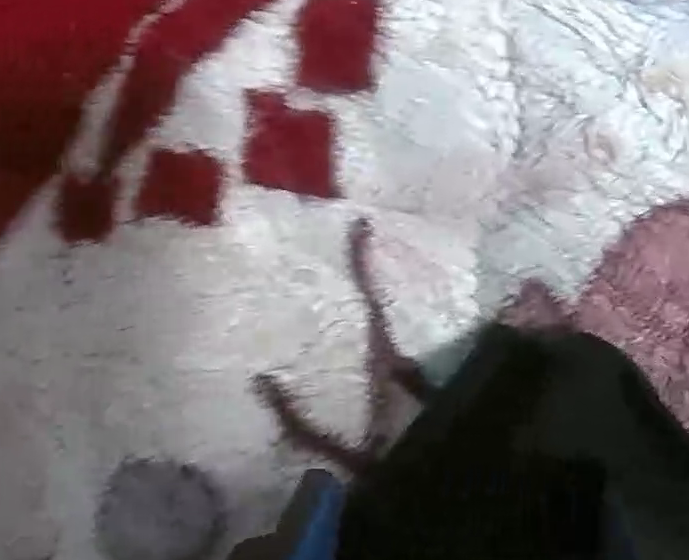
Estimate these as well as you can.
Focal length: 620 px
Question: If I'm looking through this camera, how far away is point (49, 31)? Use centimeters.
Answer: 14.1

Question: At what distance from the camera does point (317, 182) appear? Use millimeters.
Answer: 136

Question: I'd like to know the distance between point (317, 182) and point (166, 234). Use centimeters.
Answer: 3.7

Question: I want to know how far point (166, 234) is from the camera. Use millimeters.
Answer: 138

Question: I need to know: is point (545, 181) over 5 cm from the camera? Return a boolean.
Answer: True

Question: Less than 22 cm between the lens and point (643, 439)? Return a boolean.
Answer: True

